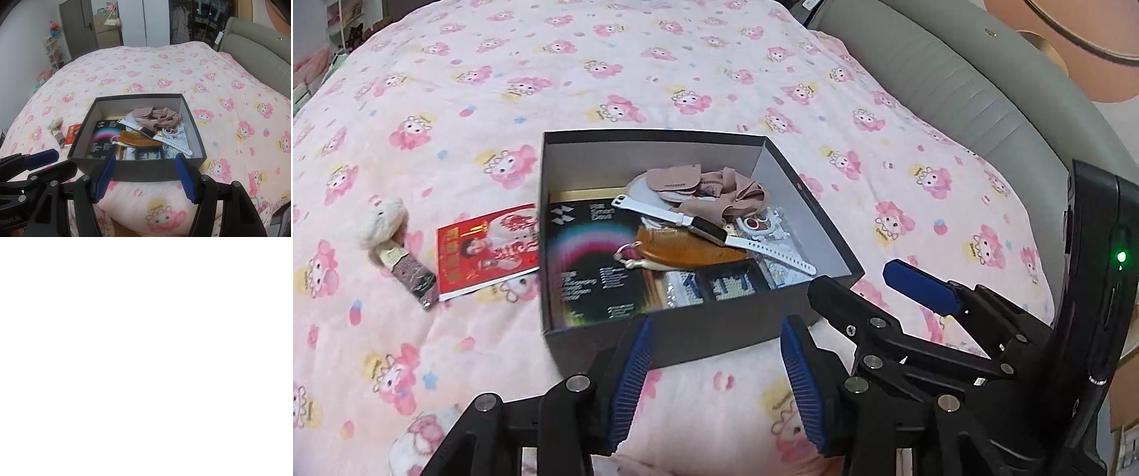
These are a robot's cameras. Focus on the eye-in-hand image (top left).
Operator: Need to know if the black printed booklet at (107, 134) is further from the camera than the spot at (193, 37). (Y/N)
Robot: N
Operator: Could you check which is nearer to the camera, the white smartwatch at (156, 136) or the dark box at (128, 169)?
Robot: dark box
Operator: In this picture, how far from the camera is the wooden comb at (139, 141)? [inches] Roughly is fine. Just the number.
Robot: 12
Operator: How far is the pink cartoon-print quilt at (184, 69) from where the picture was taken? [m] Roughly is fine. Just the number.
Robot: 0.66
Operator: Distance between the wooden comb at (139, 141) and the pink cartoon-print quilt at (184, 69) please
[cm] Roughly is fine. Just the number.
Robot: 58
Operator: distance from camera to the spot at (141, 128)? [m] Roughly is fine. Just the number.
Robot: 0.33
